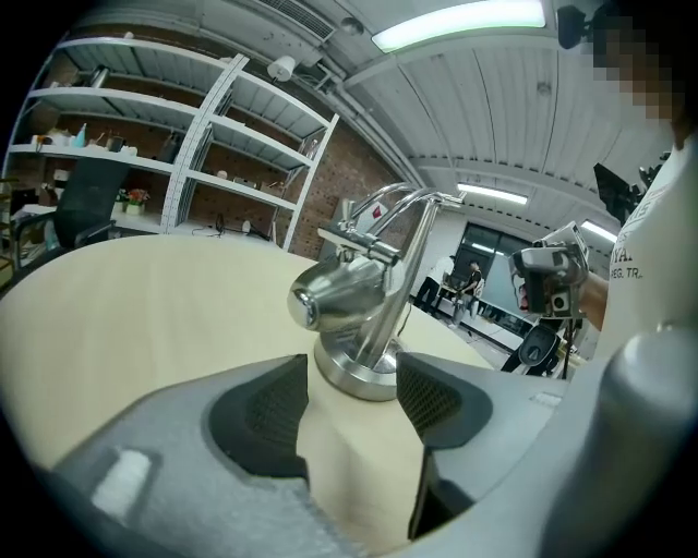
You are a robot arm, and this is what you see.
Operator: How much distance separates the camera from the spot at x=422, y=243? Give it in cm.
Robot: 18.2 centimetres
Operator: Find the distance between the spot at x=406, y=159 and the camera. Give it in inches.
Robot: 88.9 inches
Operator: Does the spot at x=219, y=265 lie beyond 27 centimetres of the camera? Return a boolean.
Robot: true
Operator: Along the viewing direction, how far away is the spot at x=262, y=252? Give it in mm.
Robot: 585 millimetres
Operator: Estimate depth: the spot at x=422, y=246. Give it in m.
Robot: 0.183 metres
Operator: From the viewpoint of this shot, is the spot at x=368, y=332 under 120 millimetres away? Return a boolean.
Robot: false
